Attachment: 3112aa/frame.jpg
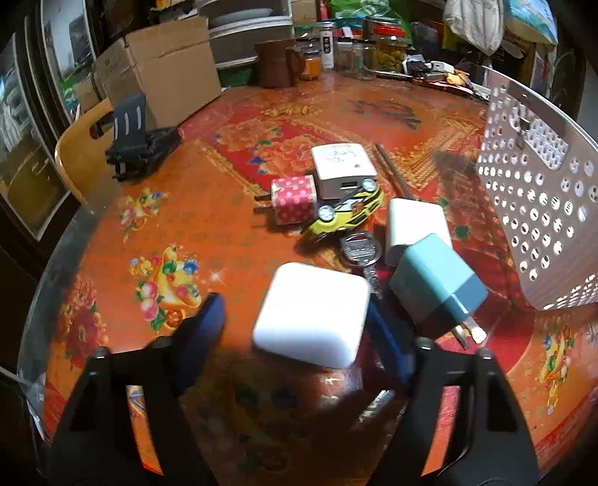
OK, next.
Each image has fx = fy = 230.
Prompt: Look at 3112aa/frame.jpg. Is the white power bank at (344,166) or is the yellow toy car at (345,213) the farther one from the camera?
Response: white power bank

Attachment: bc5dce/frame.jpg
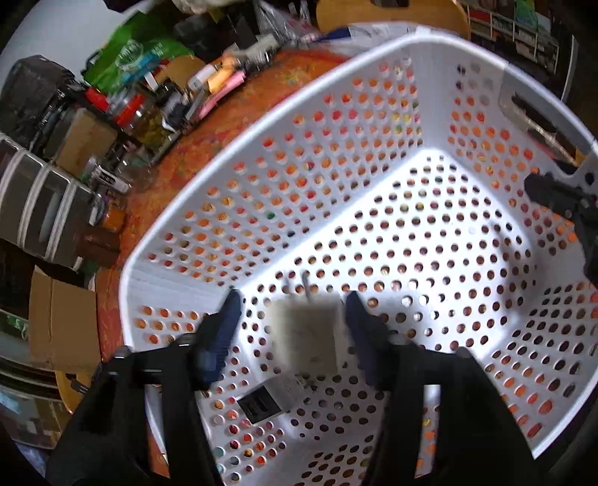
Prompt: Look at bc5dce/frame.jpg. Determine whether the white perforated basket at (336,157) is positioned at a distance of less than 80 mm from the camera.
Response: nope

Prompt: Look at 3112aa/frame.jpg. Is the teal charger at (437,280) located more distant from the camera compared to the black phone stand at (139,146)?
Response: nope

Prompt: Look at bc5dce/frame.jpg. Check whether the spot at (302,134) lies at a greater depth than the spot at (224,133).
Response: nope

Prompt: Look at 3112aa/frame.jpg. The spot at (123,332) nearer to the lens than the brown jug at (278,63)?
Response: yep

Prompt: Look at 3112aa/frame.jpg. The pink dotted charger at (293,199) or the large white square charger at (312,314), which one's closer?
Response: large white square charger

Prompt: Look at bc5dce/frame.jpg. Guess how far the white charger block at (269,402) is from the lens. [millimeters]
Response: 133

